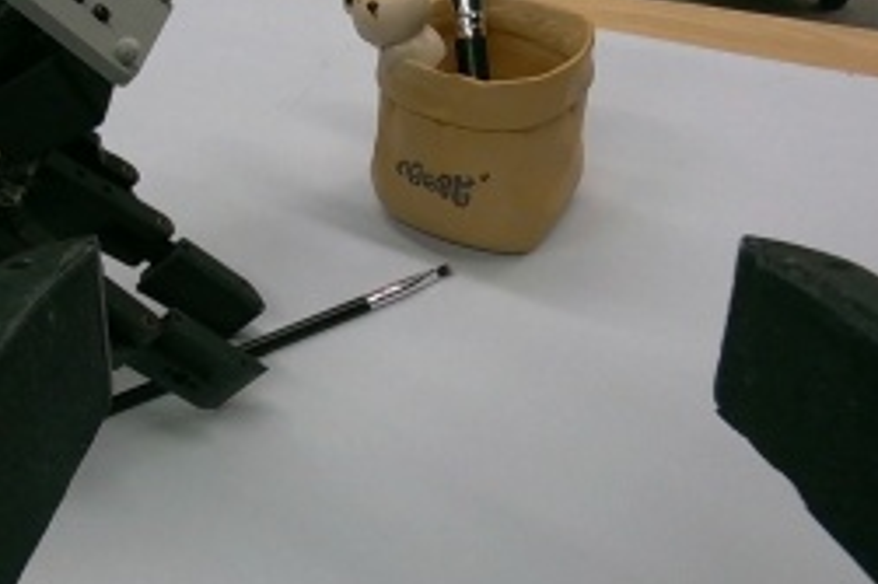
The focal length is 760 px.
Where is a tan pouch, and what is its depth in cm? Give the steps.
Location: (477, 155)
Opposite edges: (379, 109), (577, 131)
Span in pixels = sqrt((577 - 379)**2 + (131 - 109)**2) = 199 px
True span ~ 7.2 cm
Distance = focal length * true span / span in pixels = 760 * 7.2 / 199 = 27.5 cm
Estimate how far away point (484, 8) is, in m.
0.292
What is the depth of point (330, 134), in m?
0.378
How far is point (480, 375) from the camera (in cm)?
25.1
